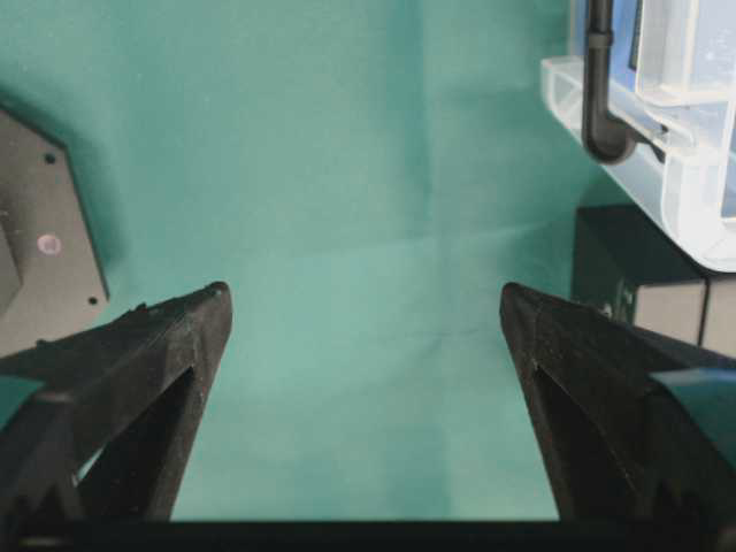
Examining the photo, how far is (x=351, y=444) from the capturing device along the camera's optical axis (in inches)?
18.53

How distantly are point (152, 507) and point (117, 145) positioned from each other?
27.7 cm

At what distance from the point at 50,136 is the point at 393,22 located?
173 millimetres

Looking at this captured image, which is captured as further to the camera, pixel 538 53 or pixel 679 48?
pixel 538 53

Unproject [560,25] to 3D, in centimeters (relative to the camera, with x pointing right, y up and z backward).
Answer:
(9.9, 11.8, -35.4)

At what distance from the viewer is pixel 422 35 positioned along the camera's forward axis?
1.151 feet

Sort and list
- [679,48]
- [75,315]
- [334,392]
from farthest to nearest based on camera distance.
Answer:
1. [334,392]
2. [75,315]
3. [679,48]

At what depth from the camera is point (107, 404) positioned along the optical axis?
0.353ft

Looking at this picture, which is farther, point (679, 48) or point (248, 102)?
point (248, 102)

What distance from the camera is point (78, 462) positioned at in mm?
101

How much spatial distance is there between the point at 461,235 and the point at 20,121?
0.754 ft

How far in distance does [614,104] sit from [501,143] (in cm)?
11.1

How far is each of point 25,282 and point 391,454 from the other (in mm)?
246

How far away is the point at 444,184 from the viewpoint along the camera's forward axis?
38.9 centimetres

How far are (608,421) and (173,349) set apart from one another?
0.08 meters

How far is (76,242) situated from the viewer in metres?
0.37

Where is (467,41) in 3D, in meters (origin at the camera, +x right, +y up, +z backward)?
(0.054, 0.111, -0.354)

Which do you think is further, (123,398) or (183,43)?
(183,43)

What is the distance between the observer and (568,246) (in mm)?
414

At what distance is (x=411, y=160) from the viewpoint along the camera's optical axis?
0.38 metres

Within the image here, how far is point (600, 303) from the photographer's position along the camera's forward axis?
0.38m

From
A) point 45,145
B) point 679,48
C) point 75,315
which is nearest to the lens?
point 679,48

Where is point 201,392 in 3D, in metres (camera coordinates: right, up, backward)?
(-0.032, -0.026, -0.153)
